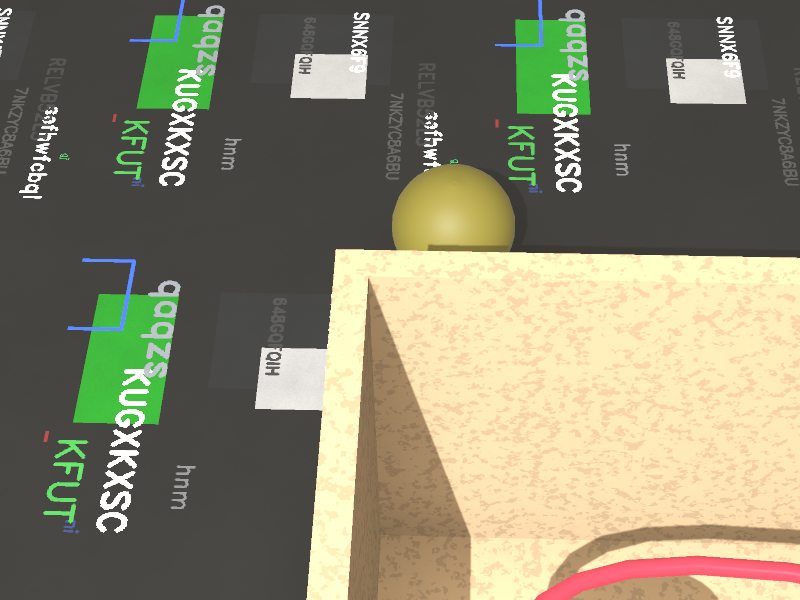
larger camera distance the spot at pixel (769, 352) or the ball at (453, 212)	ball at (453, 212)
measured depth of the spot at pixel (384, 427) (centimeters)	57.9
the spot at pixel (490, 219) depth value (centimeters)	68.9
nearer item, the spot at pixel (214, 588) vs the spot at pixel (557, 363)	spot at pixel (557, 363)
